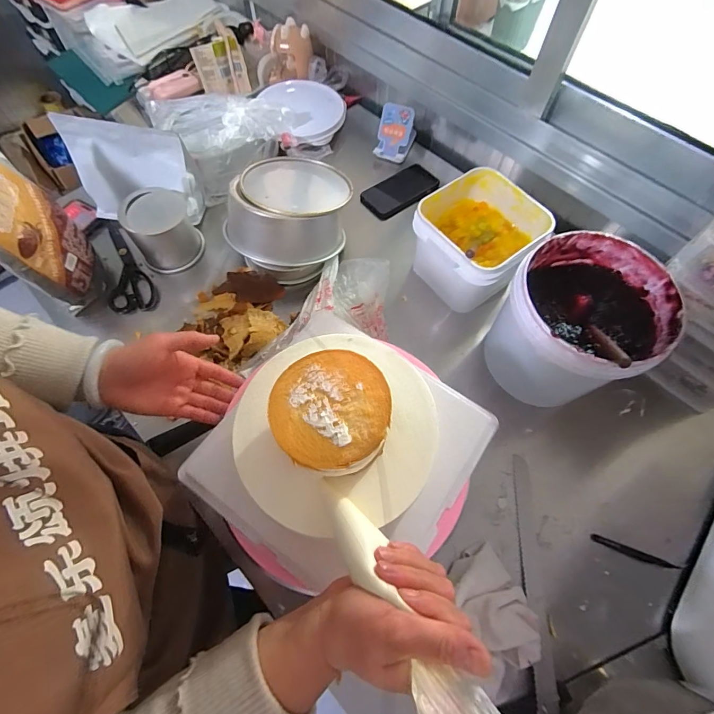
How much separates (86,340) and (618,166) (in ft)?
2.68

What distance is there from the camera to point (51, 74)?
1400mm

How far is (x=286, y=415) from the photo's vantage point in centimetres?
31.0

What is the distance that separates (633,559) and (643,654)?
10.6 cm

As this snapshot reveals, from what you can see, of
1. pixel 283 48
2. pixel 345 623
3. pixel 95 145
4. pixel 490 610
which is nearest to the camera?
pixel 345 623

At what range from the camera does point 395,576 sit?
0.28 metres

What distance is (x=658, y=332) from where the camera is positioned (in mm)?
511

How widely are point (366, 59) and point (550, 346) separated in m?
0.75

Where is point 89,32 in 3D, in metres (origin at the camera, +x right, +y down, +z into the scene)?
(-0.703, -0.852, 1.033)

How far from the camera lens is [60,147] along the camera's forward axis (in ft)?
4.04

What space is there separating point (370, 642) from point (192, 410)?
1.095 ft

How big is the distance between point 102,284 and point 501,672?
805 mm

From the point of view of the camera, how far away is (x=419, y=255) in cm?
68.7

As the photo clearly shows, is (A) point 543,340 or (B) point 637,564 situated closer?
(A) point 543,340

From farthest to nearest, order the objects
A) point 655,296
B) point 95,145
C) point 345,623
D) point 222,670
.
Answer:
point 95,145 → point 655,296 → point 222,670 → point 345,623

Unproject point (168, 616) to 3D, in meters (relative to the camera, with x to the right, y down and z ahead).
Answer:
(-0.198, 0.272, 0.413)

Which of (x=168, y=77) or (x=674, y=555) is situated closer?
(x=674, y=555)

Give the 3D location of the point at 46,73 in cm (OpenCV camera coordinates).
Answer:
(-110.4, -100.9, 140.0)

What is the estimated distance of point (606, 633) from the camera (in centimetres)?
49.3

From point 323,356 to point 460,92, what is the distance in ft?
2.22

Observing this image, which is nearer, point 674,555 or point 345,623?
point 345,623

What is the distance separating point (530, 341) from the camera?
498 millimetres

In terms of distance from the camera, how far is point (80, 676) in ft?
0.75
